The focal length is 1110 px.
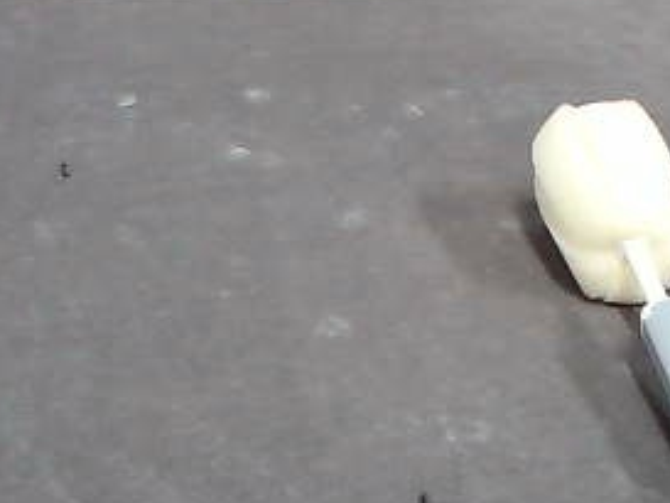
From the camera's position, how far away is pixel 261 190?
0.489 metres

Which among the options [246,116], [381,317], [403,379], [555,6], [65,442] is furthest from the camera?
[555,6]

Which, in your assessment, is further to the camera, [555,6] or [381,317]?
[555,6]

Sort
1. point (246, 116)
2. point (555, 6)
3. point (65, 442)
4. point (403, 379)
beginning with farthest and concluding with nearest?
point (555, 6) > point (246, 116) > point (403, 379) > point (65, 442)

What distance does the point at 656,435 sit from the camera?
33.8cm

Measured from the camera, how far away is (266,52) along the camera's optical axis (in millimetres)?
641

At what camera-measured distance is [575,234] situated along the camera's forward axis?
0.402 meters

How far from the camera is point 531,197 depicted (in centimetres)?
49.0

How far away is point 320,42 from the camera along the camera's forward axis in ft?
2.167

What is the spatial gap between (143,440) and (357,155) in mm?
224

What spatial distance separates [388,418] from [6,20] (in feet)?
1.415

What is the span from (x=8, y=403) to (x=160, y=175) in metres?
0.171

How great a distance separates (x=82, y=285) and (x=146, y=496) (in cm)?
12.3

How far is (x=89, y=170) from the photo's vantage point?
19.79 inches

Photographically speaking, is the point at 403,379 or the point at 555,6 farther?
the point at 555,6

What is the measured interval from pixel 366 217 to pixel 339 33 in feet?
0.772

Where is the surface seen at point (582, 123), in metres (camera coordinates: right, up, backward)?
(0.092, 0.047, -0.411)

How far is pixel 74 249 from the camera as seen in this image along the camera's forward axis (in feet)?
1.446

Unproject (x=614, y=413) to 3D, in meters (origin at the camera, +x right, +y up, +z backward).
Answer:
(0.089, -0.052, -0.349)

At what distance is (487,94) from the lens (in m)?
0.597

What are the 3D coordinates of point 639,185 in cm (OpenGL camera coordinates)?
(10.8, 2.4, -39.2)

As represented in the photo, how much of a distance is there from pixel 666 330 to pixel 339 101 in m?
0.274

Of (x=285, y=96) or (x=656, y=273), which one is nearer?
(x=656, y=273)
